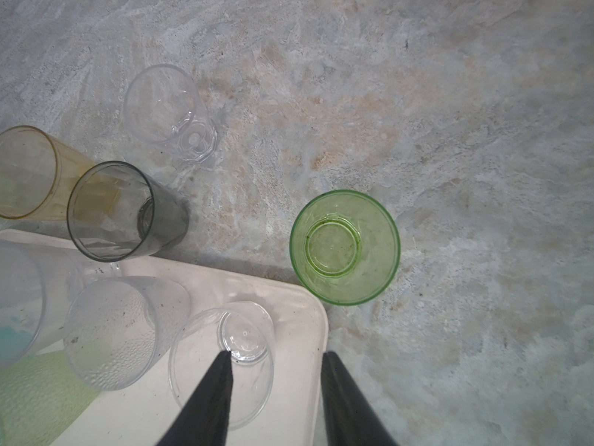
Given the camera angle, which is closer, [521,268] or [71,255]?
[71,255]

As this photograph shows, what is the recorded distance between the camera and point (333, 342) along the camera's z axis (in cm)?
24.4

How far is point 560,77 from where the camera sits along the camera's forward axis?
260 mm

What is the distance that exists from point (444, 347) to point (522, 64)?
26.6cm

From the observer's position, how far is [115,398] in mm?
242

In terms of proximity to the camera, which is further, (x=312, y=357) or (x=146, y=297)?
(x=312, y=357)

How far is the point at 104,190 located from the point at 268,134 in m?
0.162

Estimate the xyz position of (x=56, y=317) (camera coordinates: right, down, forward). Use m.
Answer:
(-0.177, 0.065, 0.170)

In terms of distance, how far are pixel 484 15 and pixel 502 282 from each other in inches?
9.76

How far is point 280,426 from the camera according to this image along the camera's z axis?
0.235 metres

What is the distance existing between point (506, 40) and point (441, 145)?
0.385 feet

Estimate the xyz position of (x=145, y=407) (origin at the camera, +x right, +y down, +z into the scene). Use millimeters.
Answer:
(-152, 173, 240)

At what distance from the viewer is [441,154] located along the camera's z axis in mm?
258

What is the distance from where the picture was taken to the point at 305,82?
269 mm

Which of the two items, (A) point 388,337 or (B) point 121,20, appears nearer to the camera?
(A) point 388,337

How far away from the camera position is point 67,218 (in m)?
0.181

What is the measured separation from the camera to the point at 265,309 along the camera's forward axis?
0.245 m
